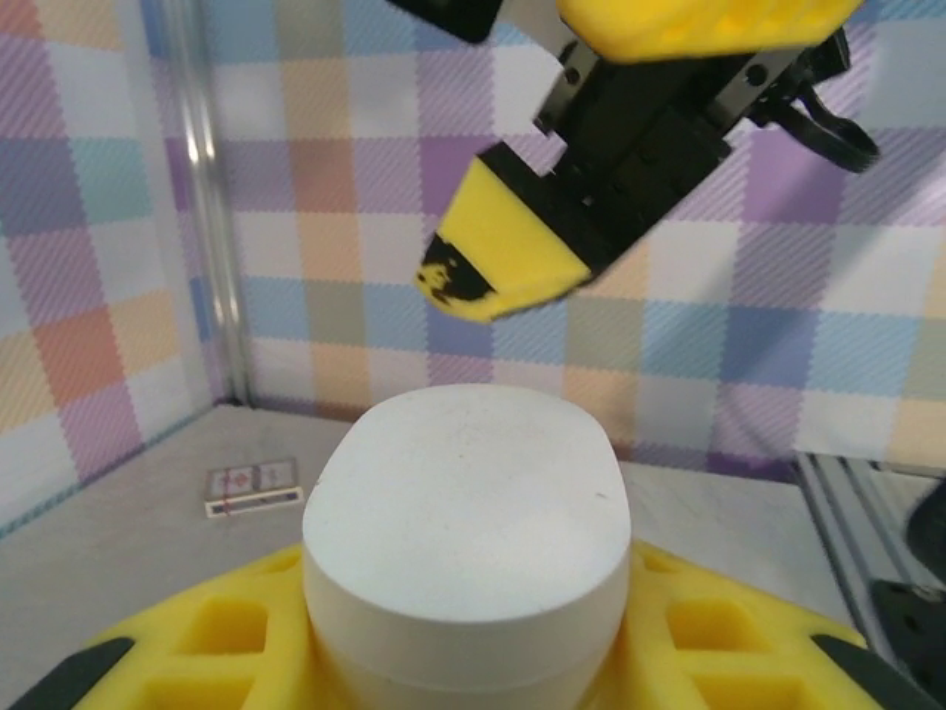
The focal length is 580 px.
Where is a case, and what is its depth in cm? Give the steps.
Pixel: (466, 503)
Endpoints: (303, 547), (630, 547)
Size in the image = 630 − 303 = 327 px
True size ≈ 3.4 cm
Distance = focal length × true size / size in the image = 580 × 3.4 / 327 = 6.0 cm
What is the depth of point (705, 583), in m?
0.071
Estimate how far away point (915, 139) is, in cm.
52.7
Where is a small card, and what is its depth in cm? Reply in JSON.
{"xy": [252, 488], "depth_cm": 56.4}
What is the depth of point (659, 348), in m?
0.662
